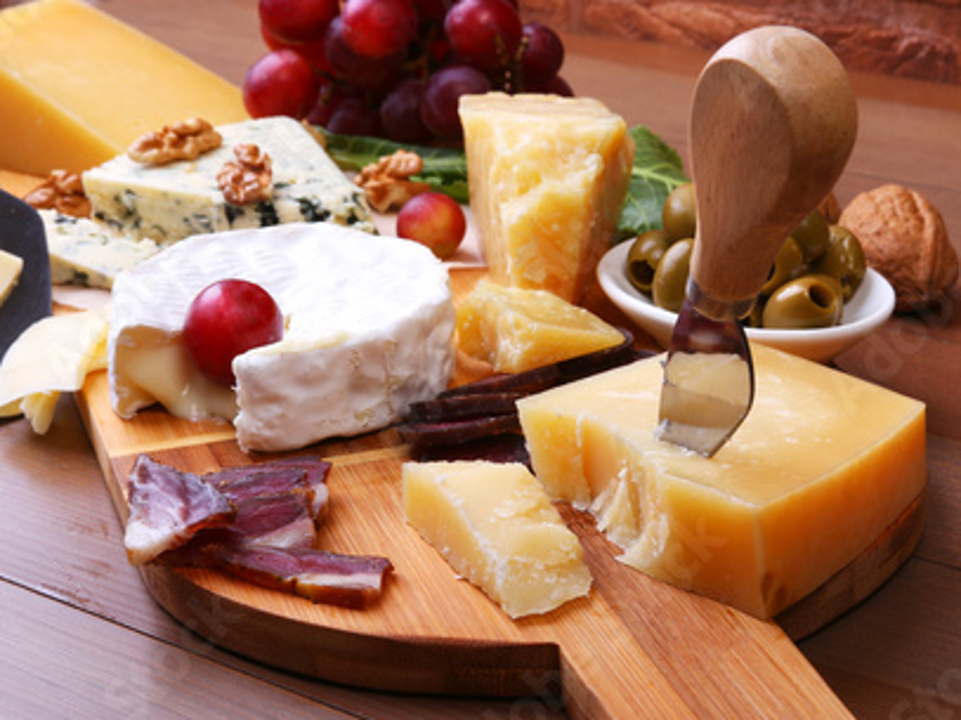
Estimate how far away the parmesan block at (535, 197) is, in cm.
67.9
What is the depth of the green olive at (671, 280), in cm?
64.3
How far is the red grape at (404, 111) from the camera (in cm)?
79.7
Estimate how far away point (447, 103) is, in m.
0.78
